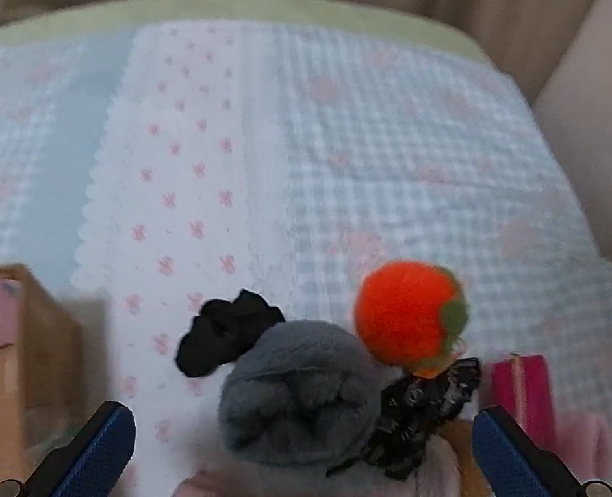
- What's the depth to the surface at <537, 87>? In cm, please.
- ~66.3 centimeters.
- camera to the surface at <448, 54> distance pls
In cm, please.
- ~51.0 centimeters.
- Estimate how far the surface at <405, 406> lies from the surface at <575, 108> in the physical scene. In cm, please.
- ~67.3 centimeters.
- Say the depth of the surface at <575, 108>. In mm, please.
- ~582 millimeters.
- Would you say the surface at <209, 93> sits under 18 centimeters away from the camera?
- No.
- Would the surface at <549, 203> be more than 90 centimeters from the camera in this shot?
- No.
